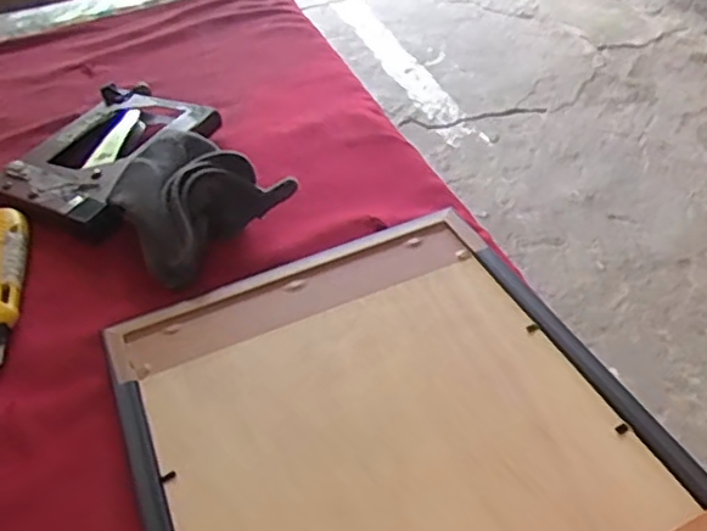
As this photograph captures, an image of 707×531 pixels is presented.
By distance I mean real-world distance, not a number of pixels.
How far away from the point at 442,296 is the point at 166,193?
0.644ft

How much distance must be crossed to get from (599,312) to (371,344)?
1.244 metres

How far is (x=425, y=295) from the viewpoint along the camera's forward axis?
435mm

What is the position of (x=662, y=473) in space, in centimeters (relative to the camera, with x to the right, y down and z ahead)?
(14.0, 9.4, 32.0)

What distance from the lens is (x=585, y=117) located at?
7.163 ft

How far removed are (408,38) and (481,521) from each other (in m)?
2.548

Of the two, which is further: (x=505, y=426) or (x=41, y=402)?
(x=41, y=402)

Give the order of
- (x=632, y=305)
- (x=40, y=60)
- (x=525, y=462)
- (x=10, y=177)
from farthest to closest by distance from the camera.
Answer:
(x=632, y=305), (x=40, y=60), (x=10, y=177), (x=525, y=462)

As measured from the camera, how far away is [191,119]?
2.001ft

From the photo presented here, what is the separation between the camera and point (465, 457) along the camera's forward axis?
13.64 inches

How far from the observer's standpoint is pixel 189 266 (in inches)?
18.09

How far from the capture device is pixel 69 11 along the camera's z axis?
37.52 inches

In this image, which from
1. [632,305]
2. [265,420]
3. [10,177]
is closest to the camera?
[265,420]

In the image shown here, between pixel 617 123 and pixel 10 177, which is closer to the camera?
pixel 10 177

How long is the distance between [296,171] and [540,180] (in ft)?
4.836

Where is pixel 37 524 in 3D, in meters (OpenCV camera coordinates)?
(-0.150, 0.123, 0.343)

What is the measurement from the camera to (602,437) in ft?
1.118

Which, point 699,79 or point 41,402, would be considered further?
point 699,79

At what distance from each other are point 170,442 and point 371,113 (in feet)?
1.172

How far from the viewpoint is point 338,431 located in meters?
0.369

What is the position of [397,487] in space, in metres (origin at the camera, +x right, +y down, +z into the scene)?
(0.021, 0.106, 0.342)

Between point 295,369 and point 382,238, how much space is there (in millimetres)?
118

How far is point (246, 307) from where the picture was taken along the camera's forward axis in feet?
1.431
